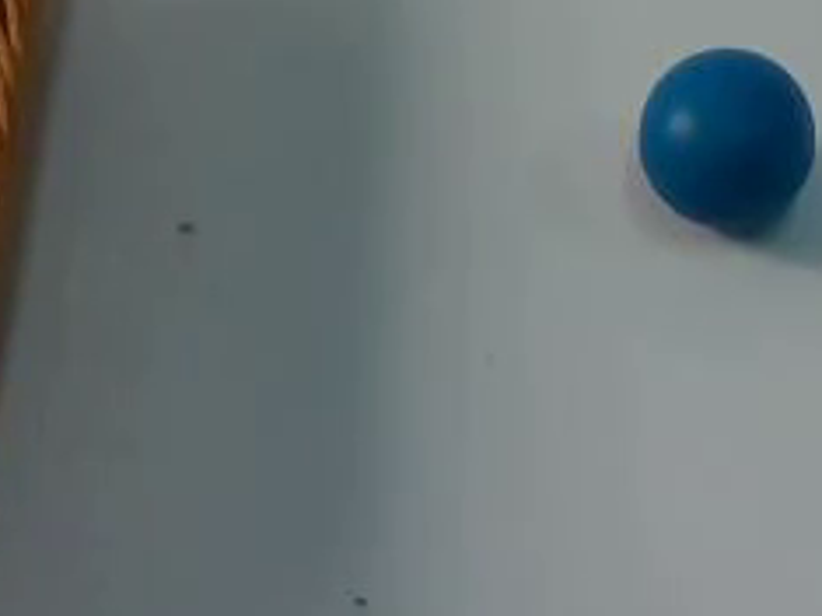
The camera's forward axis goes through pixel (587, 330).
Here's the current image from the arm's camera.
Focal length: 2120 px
### Could you estimate the x, y, z coordinates of the ball relative to the camera? I'd like them in m, and the axes are x forward, y right, z down.
(0.496, 0.032, -0.047)

